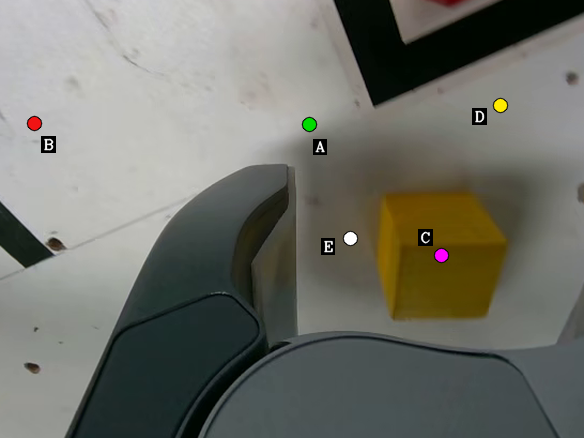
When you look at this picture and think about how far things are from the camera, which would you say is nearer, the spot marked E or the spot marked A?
the spot marked A

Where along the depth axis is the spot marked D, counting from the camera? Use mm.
167 millimeters

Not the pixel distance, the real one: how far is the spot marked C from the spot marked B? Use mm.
170 millimeters

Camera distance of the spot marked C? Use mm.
156 millimeters

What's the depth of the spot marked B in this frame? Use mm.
168 millimeters

